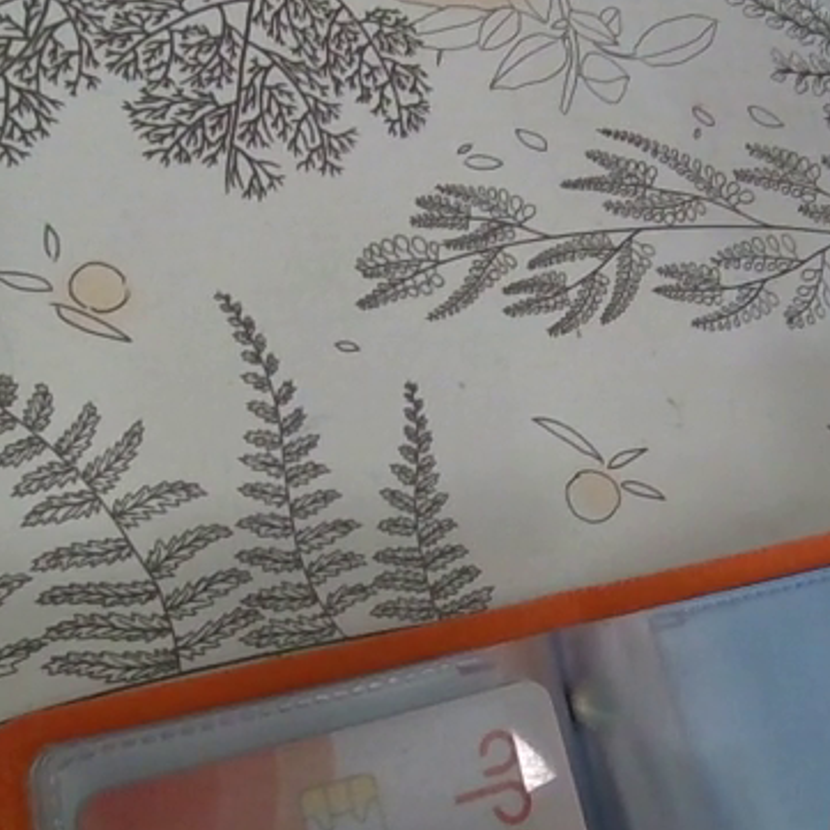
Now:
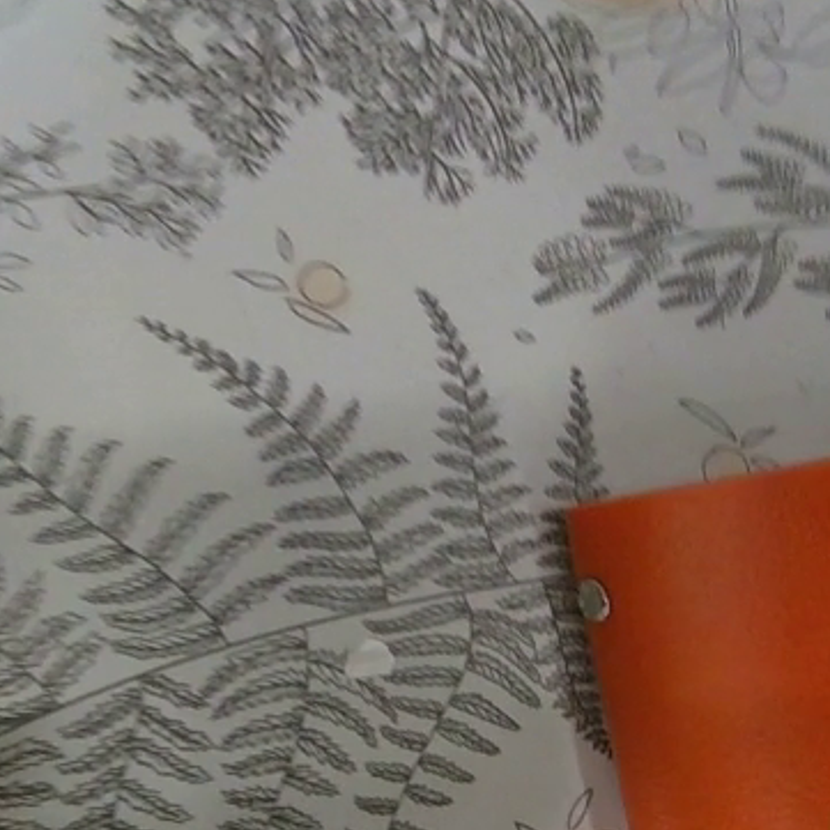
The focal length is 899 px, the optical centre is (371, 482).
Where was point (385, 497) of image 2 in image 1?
[176, 538]
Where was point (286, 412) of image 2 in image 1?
[49, 437]
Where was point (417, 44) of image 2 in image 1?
[214, 29]
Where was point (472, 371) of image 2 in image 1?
[285, 386]
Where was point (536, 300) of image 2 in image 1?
[361, 306]
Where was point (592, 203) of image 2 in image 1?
[421, 201]
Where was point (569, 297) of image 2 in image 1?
[399, 303]
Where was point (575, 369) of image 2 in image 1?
[410, 383]
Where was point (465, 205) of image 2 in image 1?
[273, 201]
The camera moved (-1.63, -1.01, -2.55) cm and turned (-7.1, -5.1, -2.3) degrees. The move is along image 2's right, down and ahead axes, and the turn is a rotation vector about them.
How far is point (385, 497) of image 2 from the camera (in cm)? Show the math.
Same point in image 1: (176, 538)
Lens distortion: small
With the camera's turn undone = (176, 538) rotated by (7.1, 5.1, 2.3) degrees = (259, 420)
Parallax in x = 259 − 385 = -126 px
Pixels from centre = 259 − 371 = -112 px
Depth = (focal length × move right − pixels from centre × move ahead) / parallax = (899 × (-1.63) − (-112) × (-2.55)) / (-126) = (-1465.37 − 285.6) / (-126) = -1750.97 / (-126) = 13.9 cm
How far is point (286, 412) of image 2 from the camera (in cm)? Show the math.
Same point in image 1: (49, 437)
Lens distortion: small
With the camera's turn undone = (49, 437) rotated by (7.1, 5.1, 2.3) degrees = (137, 316)
Parallax in x = 137 − 286 = -149 px
Pixels from centre = 137 − 371 = -234 px
Depth = (focal length × move right − pixels from centre × move ahead) / parallax = (899 × (-1.63) − (-234) × (-2.55)) / (-149) = (-1465.37 − 596.7) / (-149) = -2062.07 / (-149) = 13.8 cm
